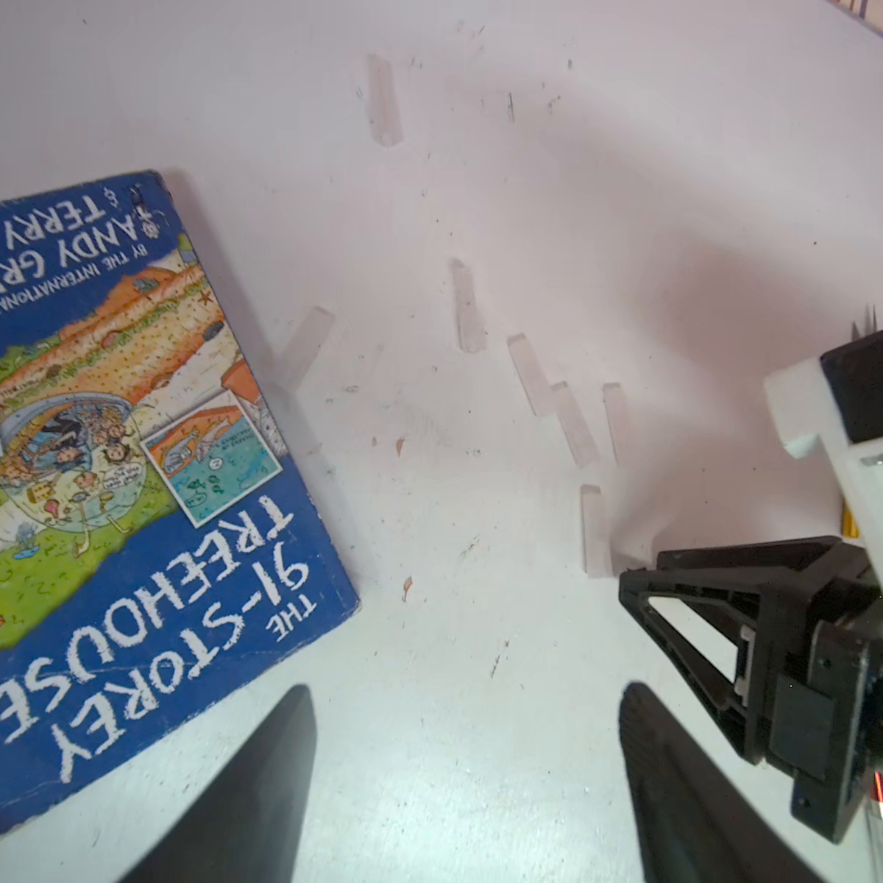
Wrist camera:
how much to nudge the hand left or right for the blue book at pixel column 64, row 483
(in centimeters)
14.6 cm to the left
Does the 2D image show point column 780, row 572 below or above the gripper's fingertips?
above
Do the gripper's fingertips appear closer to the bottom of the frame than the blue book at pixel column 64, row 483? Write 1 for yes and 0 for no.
1
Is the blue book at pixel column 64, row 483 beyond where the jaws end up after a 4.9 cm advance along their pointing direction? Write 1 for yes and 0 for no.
1
